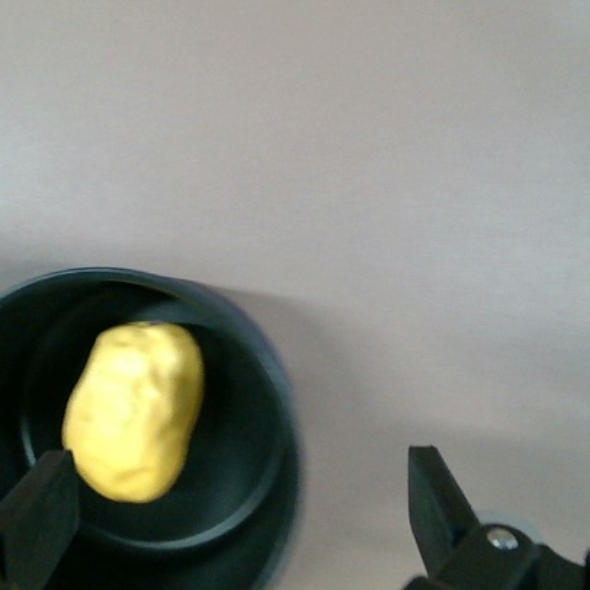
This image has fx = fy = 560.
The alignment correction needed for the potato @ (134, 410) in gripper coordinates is 56 millimetres left and 25 millimetres down.
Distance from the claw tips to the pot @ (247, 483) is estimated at 157 millimetres.
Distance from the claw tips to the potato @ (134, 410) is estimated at 114 millimetres.
